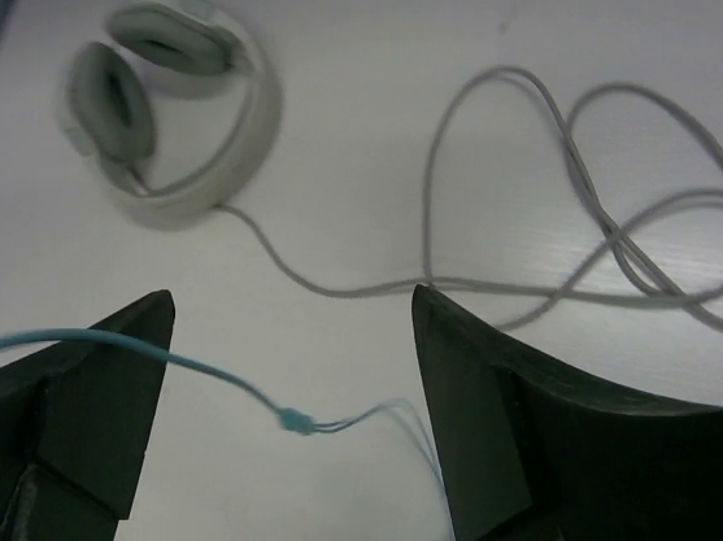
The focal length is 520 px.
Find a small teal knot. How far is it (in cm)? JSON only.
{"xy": [295, 420], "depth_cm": 35.6}
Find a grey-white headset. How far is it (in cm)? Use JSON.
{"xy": [170, 27], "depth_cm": 41.1}
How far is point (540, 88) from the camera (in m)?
0.347
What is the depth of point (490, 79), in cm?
36.7
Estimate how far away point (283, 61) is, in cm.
45.5
